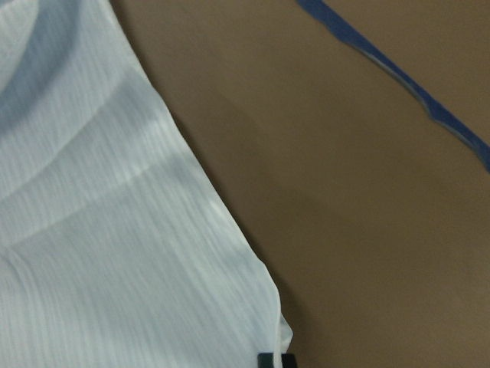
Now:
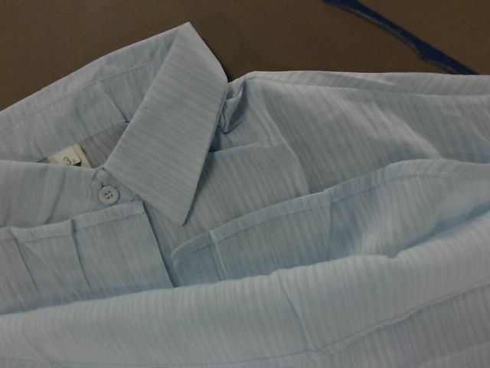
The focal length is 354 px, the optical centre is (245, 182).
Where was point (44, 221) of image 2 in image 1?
out of view
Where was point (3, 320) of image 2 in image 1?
out of view
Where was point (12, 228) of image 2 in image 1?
out of view
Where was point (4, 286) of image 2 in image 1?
out of view
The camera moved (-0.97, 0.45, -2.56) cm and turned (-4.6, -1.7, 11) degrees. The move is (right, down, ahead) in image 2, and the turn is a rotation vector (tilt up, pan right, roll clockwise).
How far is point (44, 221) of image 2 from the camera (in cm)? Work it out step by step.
Same point in image 1: out of view, so can't triangulate
Estimated depth ≈ 24.5 cm
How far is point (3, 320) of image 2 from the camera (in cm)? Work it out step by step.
Same point in image 1: out of view, so can't triangulate
Estimated depth ≈ 25.9 cm
